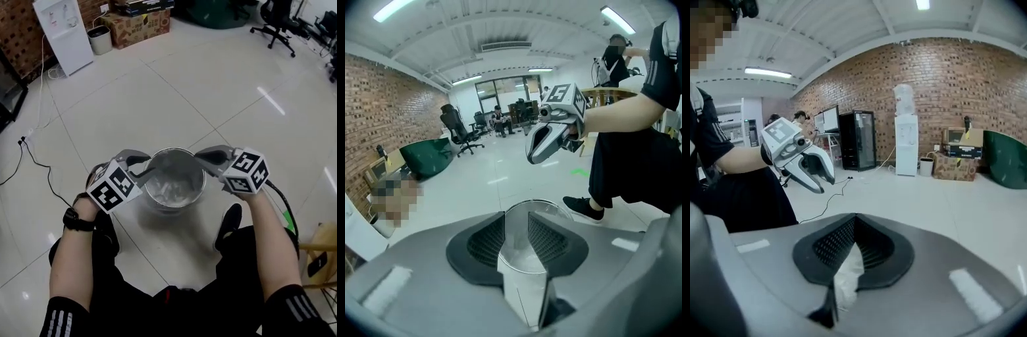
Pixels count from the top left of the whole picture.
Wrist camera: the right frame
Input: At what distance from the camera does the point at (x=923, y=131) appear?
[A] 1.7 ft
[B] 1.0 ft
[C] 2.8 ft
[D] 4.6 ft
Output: [D]
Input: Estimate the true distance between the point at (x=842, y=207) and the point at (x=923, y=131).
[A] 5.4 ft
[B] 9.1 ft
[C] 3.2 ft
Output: [A]
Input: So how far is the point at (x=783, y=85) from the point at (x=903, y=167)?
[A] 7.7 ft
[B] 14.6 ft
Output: [B]
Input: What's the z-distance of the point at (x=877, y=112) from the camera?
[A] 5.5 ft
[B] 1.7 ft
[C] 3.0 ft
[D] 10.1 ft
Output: [A]
